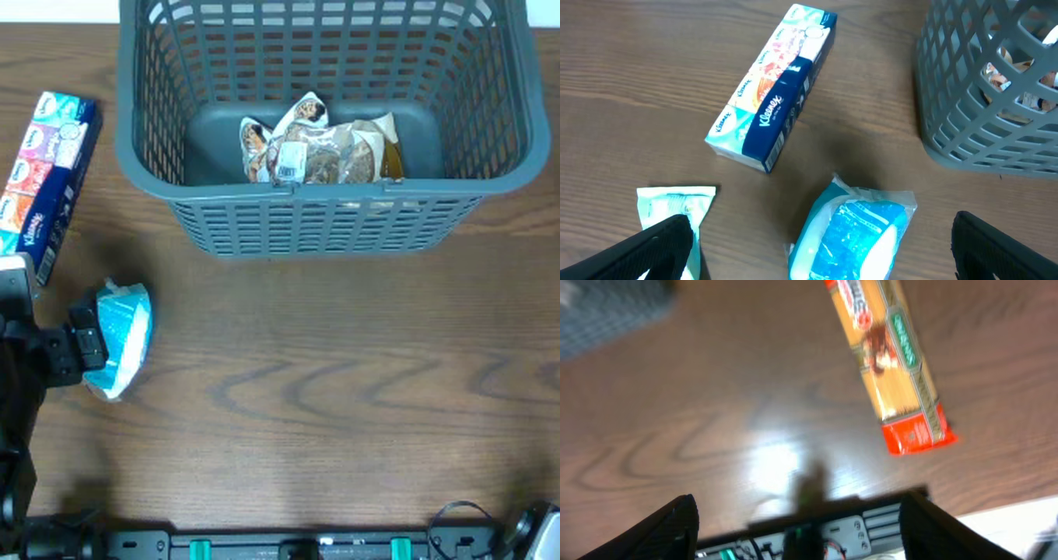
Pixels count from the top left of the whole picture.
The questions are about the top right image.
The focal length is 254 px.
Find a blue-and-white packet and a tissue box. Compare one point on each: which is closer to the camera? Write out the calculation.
Blue-and-white packet: at (852, 236), depth ≈ 24.1 cm
Tissue box: at (774, 89), depth ≈ 31.4 cm
Comparison: 24.1 < 31.4
Closer: blue-and-white packet
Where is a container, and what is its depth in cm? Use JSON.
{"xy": [980, 116], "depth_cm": 21.3}
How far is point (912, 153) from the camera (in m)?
0.338
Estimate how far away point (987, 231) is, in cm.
7.6
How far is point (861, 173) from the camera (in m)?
0.324
